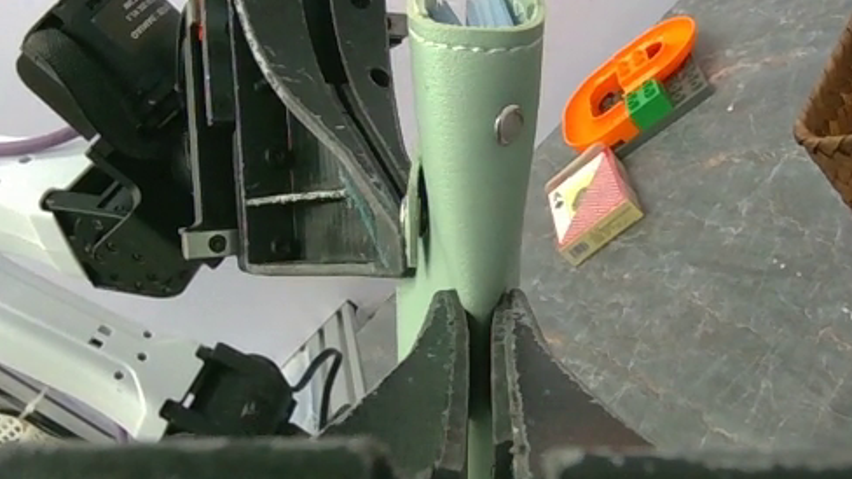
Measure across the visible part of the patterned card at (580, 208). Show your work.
Real size: about 6.8 cm
Edge pixels: (554, 228), (625, 175)
Apparent size = sqrt((625 - 554)^2 + (228 - 175)^2) = 89 px
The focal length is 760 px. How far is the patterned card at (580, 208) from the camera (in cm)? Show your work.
Depth = focal length * real size / apparent size = 760 * 6.8 / 89 = 58.1 cm
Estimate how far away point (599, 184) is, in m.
0.583
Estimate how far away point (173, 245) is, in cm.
34.7
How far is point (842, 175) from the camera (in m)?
0.345
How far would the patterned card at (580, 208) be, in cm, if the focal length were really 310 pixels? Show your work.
Depth = focal length * real size / apparent size = 310 * 6.8 / 89 = 23.7 cm
